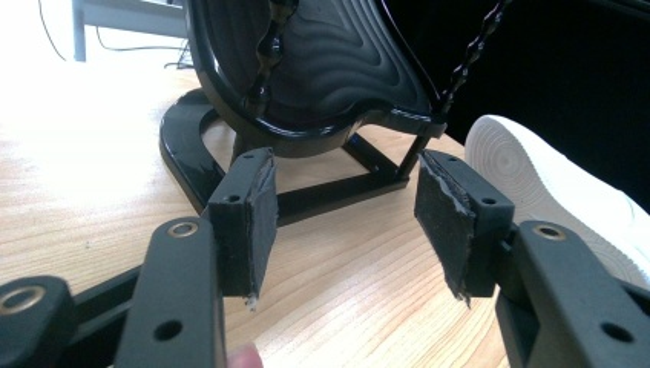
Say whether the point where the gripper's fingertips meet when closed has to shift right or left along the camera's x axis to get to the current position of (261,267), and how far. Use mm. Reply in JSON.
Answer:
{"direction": "left", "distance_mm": 22}

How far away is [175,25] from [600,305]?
1932mm

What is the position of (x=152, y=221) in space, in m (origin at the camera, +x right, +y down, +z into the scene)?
(-0.130, 0.028, 0.249)

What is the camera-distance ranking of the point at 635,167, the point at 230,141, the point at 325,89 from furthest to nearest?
the point at 635,167 > the point at 230,141 > the point at 325,89

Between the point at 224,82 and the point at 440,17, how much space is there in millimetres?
1279

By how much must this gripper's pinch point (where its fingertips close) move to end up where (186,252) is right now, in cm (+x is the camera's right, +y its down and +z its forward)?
(-3.3, 1.9, -4.0)

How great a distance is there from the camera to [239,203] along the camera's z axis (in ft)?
0.257

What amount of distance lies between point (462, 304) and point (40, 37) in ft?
6.882

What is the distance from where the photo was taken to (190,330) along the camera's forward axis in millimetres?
50

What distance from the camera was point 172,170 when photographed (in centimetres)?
29.8

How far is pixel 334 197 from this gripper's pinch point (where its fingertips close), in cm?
23.7

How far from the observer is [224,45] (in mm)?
218

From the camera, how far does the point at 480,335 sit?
0.274 meters

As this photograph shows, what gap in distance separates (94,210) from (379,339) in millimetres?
225

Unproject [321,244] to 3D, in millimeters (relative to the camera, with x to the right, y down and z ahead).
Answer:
(-3, 53, 294)

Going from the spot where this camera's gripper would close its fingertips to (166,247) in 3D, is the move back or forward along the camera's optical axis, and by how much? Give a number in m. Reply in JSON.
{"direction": "back", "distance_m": 0.039}

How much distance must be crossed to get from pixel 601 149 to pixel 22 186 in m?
1.252

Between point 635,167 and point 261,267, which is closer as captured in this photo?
point 261,267

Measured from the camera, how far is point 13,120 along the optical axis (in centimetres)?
28.1

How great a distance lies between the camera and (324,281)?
26.2 cm

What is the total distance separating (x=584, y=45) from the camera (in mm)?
948

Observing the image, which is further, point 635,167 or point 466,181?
point 635,167

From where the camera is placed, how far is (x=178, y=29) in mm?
1652

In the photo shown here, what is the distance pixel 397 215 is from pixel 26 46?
2.002 meters

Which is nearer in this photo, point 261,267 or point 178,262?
point 178,262

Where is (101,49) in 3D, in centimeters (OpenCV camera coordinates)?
(-122.5, -73.8, 181.1)

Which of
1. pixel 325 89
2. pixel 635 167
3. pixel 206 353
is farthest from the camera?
pixel 635 167
